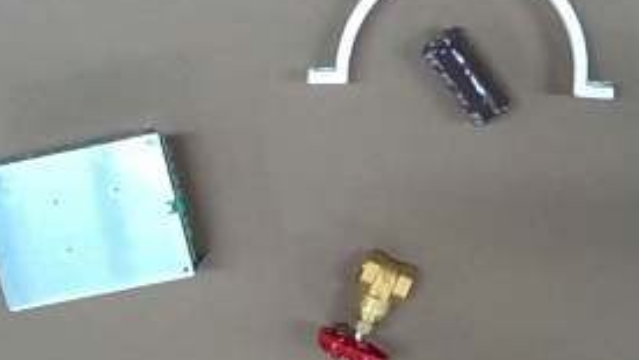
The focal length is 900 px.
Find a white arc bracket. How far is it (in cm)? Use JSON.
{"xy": [324, 75], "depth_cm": 58.0}
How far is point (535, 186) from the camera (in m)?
0.616
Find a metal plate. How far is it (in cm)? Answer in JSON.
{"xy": [80, 224], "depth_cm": 58.7}
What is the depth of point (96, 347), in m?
0.642
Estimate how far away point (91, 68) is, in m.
0.607
